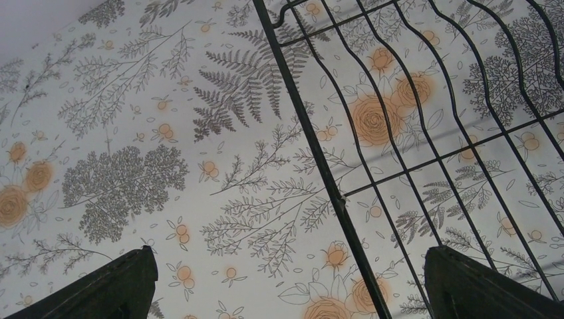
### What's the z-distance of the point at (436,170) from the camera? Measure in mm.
Somewhere near 233 mm.

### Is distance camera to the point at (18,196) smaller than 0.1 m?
No.

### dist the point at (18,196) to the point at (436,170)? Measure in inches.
Around 15.5 in.

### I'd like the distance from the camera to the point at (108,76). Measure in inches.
The depth is 11.5 in.

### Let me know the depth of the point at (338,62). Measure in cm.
25.9 cm from the camera.

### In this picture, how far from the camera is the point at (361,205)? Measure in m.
0.237 m.

